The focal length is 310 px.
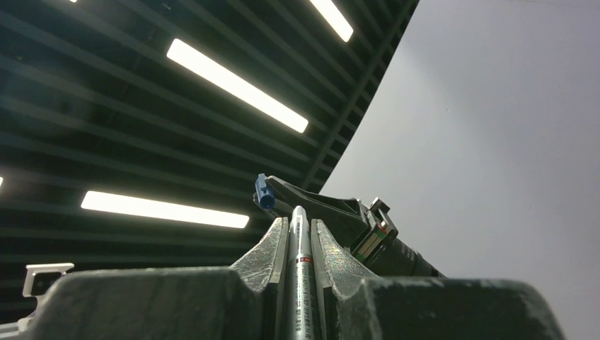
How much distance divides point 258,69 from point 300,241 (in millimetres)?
2066

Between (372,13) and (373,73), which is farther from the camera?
(373,73)

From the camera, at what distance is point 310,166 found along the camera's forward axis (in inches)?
108.62

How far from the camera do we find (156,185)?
1.901 metres

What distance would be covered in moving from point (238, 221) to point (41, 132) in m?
1.369

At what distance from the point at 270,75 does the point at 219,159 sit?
0.673 meters

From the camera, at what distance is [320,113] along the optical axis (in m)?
2.567

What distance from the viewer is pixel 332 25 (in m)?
2.257

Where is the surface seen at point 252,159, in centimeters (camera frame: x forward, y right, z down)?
(231.4, -39.7, -11.5)

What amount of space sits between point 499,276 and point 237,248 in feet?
7.339

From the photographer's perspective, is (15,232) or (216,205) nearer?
(15,232)

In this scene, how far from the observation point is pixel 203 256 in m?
2.386

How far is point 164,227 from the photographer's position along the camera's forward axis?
6.739ft

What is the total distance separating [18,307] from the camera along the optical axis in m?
1.668

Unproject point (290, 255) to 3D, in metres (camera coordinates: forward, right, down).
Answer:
(0.108, -0.005, 0.028)

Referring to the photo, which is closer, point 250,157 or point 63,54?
point 63,54

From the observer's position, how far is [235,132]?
6.923ft

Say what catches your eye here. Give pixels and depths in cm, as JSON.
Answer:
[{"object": "marker", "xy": [301, 283], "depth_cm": 9.1}]
